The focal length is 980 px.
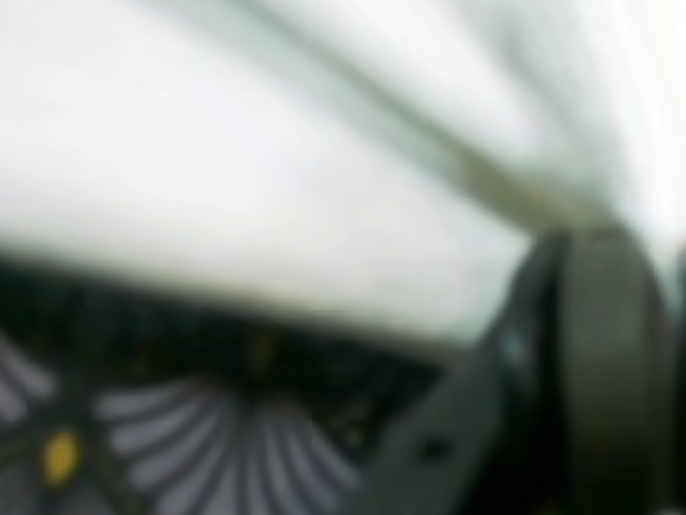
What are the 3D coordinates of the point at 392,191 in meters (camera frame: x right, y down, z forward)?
(0.006, -0.008, 0.121)

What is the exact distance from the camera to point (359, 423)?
13.0cm

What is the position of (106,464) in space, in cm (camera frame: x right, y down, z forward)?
(-2.8, 2.6, 13.4)

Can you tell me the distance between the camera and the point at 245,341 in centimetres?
13.1

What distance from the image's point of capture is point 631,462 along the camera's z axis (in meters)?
0.088

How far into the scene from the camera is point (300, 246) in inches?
4.78

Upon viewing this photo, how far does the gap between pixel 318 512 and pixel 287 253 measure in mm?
35

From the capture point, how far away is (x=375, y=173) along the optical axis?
121 millimetres

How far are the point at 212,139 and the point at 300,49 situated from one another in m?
0.014

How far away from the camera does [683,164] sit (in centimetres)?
11.4

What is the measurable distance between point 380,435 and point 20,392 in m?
0.043

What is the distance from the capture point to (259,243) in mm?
122

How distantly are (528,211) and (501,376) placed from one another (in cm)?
3.4

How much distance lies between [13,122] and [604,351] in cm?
7.1

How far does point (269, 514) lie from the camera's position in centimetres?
13.2

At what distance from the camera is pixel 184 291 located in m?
0.128

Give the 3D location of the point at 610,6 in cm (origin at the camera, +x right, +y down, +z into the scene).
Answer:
(3.1, -3.0, 11.5)

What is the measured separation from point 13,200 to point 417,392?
0.049m
